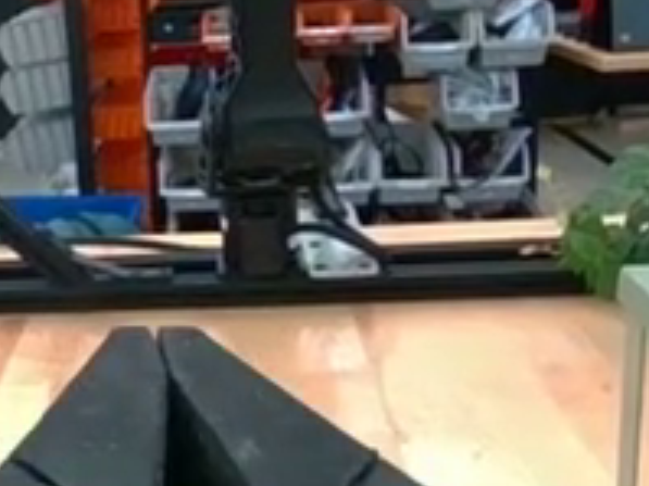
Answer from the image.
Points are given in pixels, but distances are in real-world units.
Query: Say how far pixel [148, 50] is from pixel [210, 327]. No need to be exact. Say it as you would aloud.
Result: six feet
Query: Compute the depth of pixel [467, 441] in camera coordinates. No need to be exact. Say it as you would aloud.
Result: two feet
Query: What's the spatial distance between pixel [467, 441] and pixel [379, 40]? No need to be exact. Say it as you would aloud.
Result: six feet
Query: Which of the two, pixel [105, 92] or pixel [373, 318], is further from the camera?
Result: pixel [105, 92]
Query: Pixel [379, 40] is how far from the camera? No need to be exact. Say it as you would aloud.
Result: eight feet
Query: what is distance between pixel [177, 76] and pixel [105, 92]
No need to be exact. Say it as you would aloud.
Result: one foot
Query: How far does the camera sit from pixel [177, 76]? No need to be exact. Say it as you would aloud.
Result: eight feet
